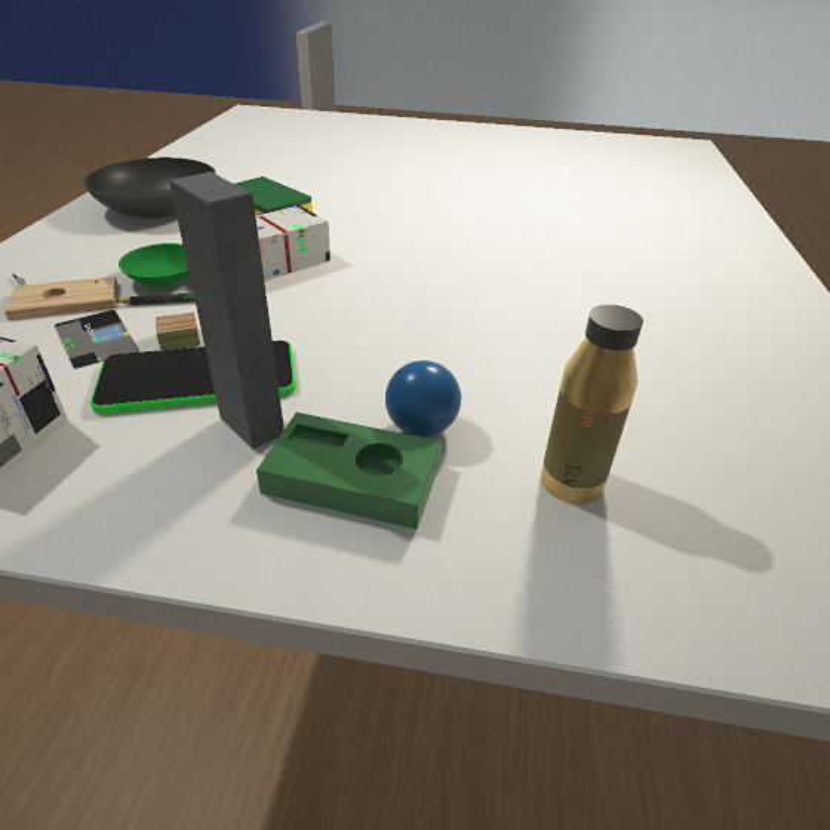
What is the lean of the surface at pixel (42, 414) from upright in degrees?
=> 0 degrees
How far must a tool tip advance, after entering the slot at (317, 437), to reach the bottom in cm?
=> 0.6 centimeters
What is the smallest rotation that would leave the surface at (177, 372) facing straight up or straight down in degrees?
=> 0 degrees
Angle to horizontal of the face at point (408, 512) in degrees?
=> 89 degrees
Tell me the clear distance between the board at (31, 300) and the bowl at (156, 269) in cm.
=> 1.1 centimeters
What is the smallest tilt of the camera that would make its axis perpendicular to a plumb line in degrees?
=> 39 degrees
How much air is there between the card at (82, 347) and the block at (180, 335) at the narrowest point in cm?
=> 1.8 centimeters
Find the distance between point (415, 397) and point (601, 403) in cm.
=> 12.7 centimeters
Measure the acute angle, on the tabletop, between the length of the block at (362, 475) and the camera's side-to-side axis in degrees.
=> 15 degrees
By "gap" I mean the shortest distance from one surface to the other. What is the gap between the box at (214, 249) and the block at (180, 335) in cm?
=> 10.6 centimeters
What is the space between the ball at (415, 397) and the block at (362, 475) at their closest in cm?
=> 0.7 centimeters
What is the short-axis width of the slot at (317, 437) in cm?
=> 1.8 centimeters
